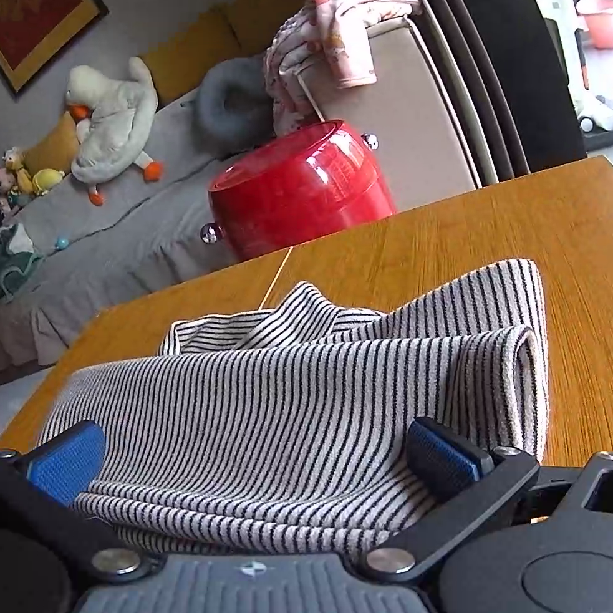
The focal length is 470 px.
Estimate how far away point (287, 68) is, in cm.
79.3
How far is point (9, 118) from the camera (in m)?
1.944
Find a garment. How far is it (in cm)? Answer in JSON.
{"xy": [332, 22], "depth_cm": 66.4}
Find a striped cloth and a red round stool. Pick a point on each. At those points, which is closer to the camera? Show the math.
Striped cloth: at (259, 433), depth ≈ 14.9 cm
Red round stool: at (315, 183), depth ≈ 56.6 cm
Comparison: 14.9 < 56.6
Closer to the camera: striped cloth
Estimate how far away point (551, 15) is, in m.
1.052
